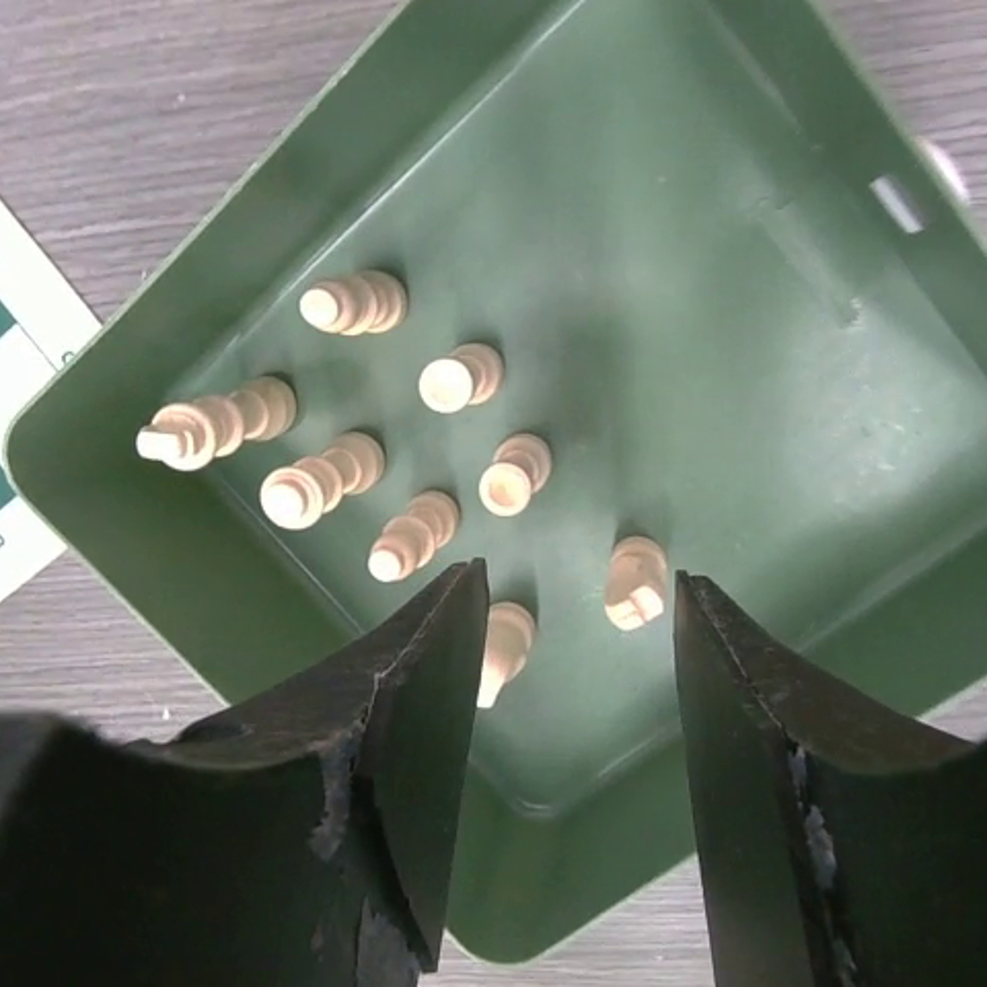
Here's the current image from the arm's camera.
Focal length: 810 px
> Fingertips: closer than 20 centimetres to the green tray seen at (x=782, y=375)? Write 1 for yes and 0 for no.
1
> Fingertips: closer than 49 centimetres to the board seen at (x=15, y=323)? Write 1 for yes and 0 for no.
1
